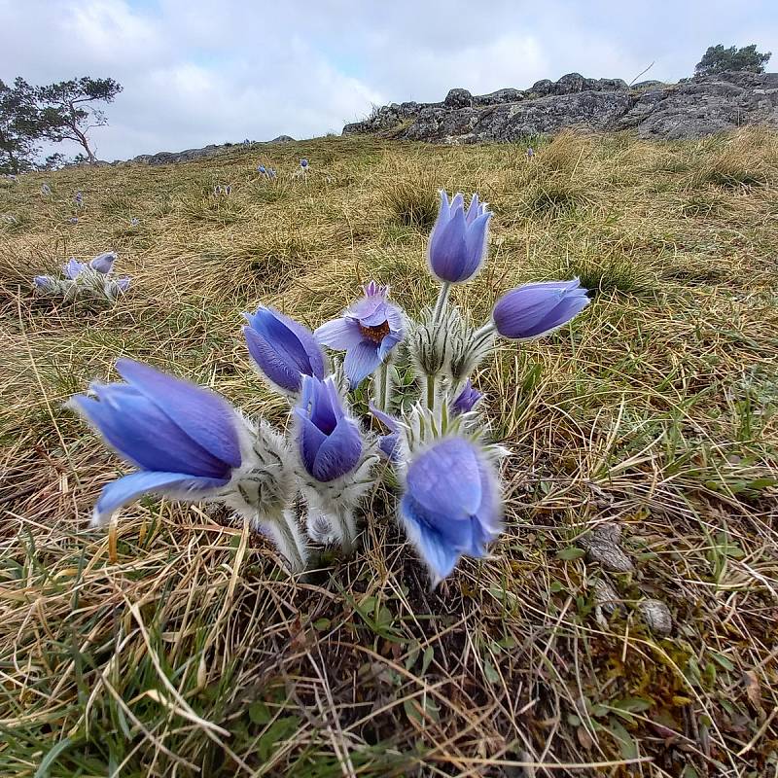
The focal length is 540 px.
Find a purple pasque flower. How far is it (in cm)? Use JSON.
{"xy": [162, 435], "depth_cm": 14.6}
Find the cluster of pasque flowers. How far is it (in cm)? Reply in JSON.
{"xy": [328, 422], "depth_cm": 17.9}
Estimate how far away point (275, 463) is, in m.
0.17
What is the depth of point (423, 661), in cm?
19.1
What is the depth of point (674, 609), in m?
0.21
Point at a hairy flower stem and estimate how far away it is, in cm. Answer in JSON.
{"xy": [290, 541], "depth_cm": 19.5}
